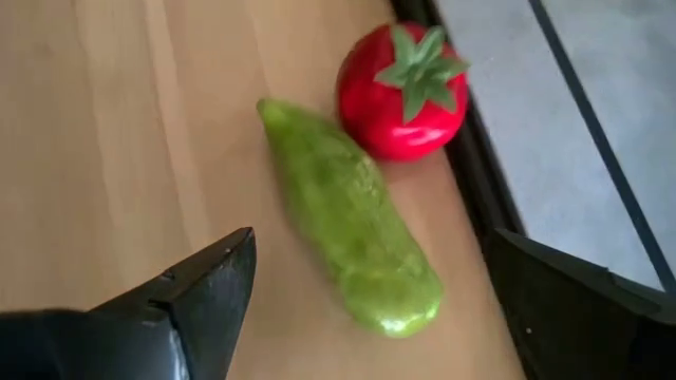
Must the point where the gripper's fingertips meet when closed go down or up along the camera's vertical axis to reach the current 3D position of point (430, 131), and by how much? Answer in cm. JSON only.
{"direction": "up", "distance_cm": 4.6}

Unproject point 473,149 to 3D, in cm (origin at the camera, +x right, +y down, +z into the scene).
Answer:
(8.3, -2.5, 20.7)

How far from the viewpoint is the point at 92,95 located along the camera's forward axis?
183 mm

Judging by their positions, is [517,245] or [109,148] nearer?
[517,245]

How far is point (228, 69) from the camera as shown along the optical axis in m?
0.20

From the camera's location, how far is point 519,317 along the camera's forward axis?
0.09 meters

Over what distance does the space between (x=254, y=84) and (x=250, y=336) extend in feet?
0.46

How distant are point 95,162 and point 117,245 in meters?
0.04

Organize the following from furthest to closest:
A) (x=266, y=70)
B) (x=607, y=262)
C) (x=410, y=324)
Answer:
1. (x=607, y=262)
2. (x=266, y=70)
3. (x=410, y=324)

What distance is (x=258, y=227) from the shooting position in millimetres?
184

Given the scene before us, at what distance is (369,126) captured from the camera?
165mm

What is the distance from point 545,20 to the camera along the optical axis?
1474mm

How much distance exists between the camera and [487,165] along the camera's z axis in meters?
0.20

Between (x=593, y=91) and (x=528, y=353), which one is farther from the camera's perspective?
(x=593, y=91)

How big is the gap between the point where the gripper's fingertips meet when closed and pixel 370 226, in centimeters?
4.2

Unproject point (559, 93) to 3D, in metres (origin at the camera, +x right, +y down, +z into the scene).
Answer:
(0.901, -0.392, 1.380)

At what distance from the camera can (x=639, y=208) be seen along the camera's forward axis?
1.31 m

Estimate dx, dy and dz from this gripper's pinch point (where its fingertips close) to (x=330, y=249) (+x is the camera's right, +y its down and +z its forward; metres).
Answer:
(-0.014, 0.008, 0.045)

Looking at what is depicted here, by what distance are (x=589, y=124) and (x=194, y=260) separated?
169.0 cm

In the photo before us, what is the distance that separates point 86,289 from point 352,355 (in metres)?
0.13

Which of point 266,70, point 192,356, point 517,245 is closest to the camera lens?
point 192,356

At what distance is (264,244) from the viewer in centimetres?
18.2

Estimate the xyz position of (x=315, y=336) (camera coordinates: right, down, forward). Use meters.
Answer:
(-0.011, 0.075, 0.176)

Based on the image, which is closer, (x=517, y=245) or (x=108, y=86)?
(x=517, y=245)

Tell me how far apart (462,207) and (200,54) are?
7.18 inches

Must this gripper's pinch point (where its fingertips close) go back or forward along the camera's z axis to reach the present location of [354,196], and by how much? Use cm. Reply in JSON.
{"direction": "forward", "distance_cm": 4.4}

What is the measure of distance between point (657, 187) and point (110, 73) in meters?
1.82
